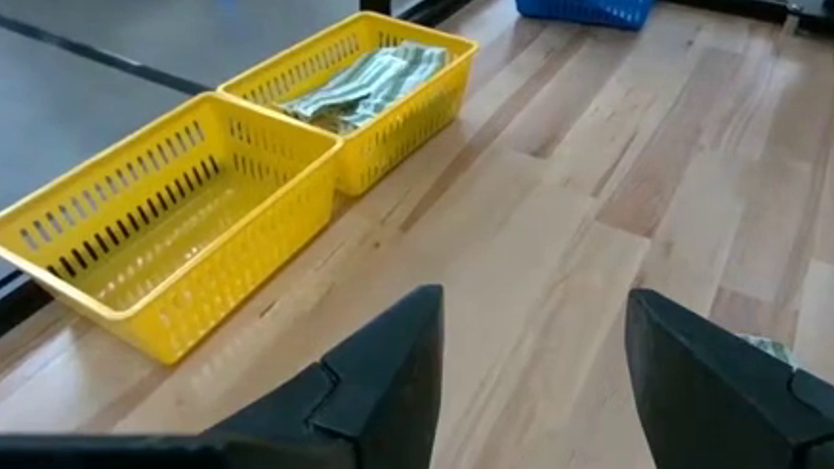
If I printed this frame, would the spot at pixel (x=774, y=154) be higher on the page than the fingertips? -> yes
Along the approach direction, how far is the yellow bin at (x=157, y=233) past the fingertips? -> 24.9 centimeters
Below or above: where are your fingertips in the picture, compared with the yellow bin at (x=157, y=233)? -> below
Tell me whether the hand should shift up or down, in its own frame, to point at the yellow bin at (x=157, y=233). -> down
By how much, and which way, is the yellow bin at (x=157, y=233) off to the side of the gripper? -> left 20.9 centimeters
